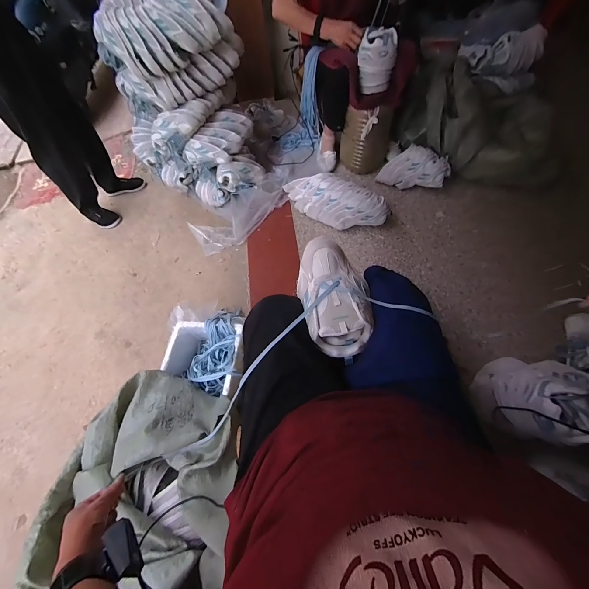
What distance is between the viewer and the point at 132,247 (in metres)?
1.320

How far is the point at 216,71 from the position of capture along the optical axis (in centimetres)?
105.1

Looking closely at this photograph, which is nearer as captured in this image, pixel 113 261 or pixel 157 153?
pixel 157 153

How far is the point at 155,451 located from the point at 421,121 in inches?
61.37

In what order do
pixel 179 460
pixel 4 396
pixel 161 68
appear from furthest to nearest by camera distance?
pixel 4 396 > pixel 161 68 > pixel 179 460

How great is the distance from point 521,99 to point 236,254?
139.1cm

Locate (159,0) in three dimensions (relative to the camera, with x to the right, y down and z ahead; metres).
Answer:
(-0.447, -0.975, 0.894)

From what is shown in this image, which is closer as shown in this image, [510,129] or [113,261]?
[510,129]

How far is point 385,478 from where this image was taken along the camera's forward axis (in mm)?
291

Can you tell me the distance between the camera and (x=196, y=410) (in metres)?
0.754

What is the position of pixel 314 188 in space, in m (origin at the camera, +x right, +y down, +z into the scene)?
(0.083, -0.435, 1.107)

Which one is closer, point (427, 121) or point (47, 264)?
point (427, 121)

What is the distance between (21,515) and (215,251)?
1.090 m

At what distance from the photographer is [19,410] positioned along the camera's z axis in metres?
1.043

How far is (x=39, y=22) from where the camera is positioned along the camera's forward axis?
149.7 centimetres

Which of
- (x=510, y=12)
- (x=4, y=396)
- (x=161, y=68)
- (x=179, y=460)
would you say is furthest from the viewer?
(x=510, y=12)

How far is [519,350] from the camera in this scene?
0.838m

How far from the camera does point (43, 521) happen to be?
2.141ft

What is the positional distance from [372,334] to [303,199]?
0.823m

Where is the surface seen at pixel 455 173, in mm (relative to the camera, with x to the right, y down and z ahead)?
(705, -528, 1179)

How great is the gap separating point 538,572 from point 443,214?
1204 millimetres

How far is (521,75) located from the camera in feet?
4.262

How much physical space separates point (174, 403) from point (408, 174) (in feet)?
4.046
